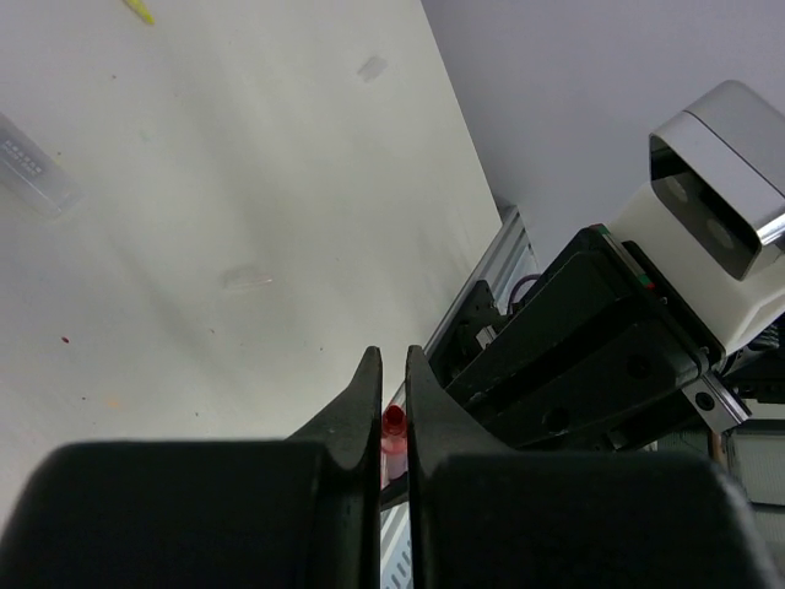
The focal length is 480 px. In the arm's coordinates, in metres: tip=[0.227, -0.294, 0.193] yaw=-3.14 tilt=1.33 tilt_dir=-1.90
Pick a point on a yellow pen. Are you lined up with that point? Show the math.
Yellow pen: at (149, 19)
Where the gripper would land, going straight down: (120, 390)
Error right in the picture ≈ -0.023 m (measured parallel to the ground, though from here the point appears right of the landing spot)
Error up in the picture ≈ 0.223 m
Picture right, in the arm's axes = (cos(yaw), sin(yaw)) = (cos(-3.14), sin(-3.14)) = (-1.000, -0.002)
Picture up, in the arm's axes = (-sin(yaw), cos(yaw)) = (0.002, -1.000)
Move = error right · picture right + error up · picture up = -0.023 · (-1.000, -0.002) + 0.223 · (0.002, -1.000) = (0.023, -0.223) m
New position = tip + move = (0.227, -0.294) + (0.023, -0.223) = (0.250, -0.517) m
Distance to move = √(0.023² + (-0.223)²) = 0.224 m
Lined up (within 0.02 m)? 0.224 ≥ 0.02, so no
